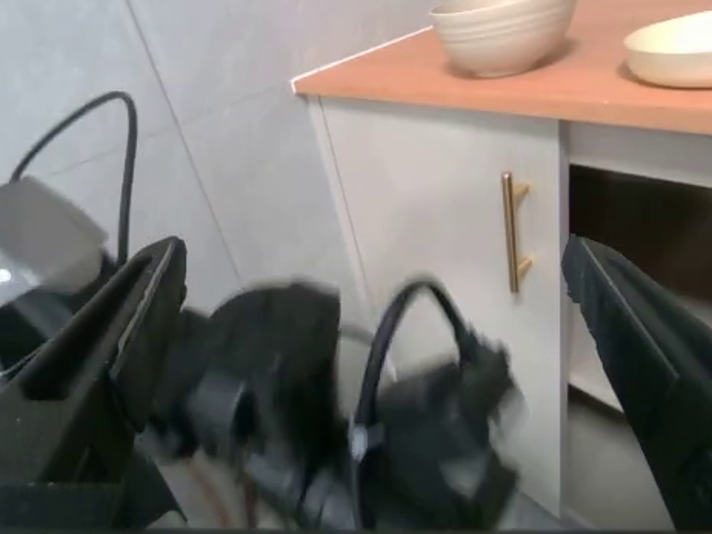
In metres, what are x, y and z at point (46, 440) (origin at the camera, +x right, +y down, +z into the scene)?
(-0.041, 0.023, 0.066)

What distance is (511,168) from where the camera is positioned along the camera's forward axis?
516 mm

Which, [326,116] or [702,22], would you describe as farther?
[326,116]

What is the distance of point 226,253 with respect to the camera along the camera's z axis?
2.586ft

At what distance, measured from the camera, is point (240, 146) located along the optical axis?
0.743 m

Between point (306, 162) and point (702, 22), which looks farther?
point (306, 162)

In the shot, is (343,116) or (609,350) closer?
(609,350)

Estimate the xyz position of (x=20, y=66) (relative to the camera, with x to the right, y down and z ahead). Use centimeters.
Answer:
(-40.1, -23.9, 58.3)

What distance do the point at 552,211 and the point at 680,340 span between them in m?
0.442

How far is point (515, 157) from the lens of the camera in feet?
1.654

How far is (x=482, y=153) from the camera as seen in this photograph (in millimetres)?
537

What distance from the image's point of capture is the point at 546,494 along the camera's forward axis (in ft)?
2.661

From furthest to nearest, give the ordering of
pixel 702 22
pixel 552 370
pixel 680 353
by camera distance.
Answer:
pixel 552 370, pixel 702 22, pixel 680 353

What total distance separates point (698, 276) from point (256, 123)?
68.1 centimetres

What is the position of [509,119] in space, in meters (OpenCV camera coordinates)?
(0.147, -0.142, 0.485)

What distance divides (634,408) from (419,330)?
77.6 centimetres

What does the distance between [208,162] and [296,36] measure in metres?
0.225

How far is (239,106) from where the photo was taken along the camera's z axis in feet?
2.373

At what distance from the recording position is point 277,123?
0.759 m

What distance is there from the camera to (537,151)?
48.0 centimetres

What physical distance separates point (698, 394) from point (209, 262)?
0.756m

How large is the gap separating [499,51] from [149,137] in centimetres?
46.3

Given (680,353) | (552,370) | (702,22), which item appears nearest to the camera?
(680,353)
